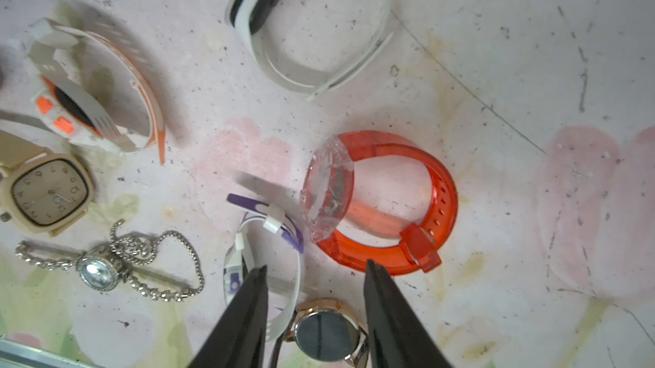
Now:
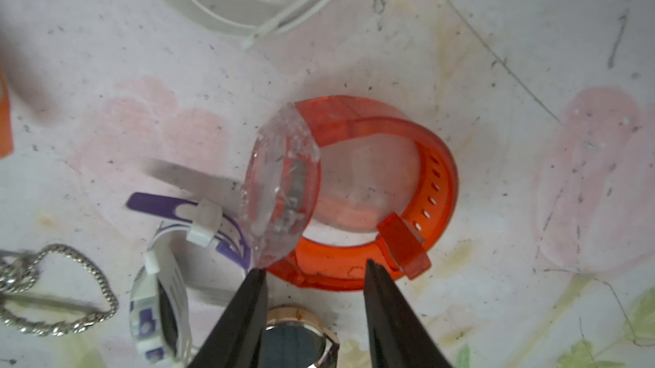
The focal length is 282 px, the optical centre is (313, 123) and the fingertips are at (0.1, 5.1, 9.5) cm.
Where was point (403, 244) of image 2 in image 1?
[419, 245]
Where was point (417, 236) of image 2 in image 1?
[431, 239]
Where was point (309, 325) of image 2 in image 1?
[347, 316]
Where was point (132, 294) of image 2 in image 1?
[223, 265]
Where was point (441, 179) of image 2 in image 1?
[446, 194]
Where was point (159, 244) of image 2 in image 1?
[244, 229]
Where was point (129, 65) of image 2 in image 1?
[235, 110]
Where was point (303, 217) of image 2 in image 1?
[342, 205]
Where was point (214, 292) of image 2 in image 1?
[273, 280]
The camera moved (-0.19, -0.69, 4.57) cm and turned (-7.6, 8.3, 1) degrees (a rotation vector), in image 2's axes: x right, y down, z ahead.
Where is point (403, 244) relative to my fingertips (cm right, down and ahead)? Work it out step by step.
Match in image 1: (419, 245)
Lens distortion: small
With the camera's turn undone = (419, 245) rotated by (7.6, -8.3, -1) degrees = (372, 197)
Disparity in y = 197 - 244 = -47 px
Pixels from centre = 197 - 123 = 74 px
Depth = (focal length * move down - pixels from centre * move ahead) / disparity = (282 * (-0.69) - 74 * 4.57) / (-47) = (-194.58 - 338.18) / (-47) = -532.76 / (-47) = 11.3 cm
Right of the camera ≈ 3.6 cm
Down from the camera ≈ 4.5 cm
From the fingertips = (right, down, depth) - fingertips = (3.6, 4.5, 11.3) - (0.1, 5.1, 9.5) = (3.5, -0.6, 1.8) cm
Is that point where the fingertips would close? no
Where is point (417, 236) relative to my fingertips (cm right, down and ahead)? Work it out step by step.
Match in image 1: (431, 239)
Lens distortion: small
With the camera's turn undone = (431, 239) rotated by (7.6, -8.3, -1) degrees = (383, 191)
Disparity in y = 191 - 236 = -45 px
Pixels from centre = 191 - 123 = 68 px
Depth = (focal length * move down - pixels from centre * move ahead) / disparity = (282 * (-0.69) - 68 * 4.57) / (-45) = (-194.58 - 310.76) / (-45) = -505.34 / (-45) = 11.2 cm
Right of the camera ≈ 4.2 cm
Down from the camera ≈ 4.2 cm
From the fingertips = (right, down, depth) - fingertips = (4.2, 4.2, 11.2) - (0.1, 5.1, 9.5) = (4.1, -0.9, 1.7) cm
Is that point where the fingertips would close? no
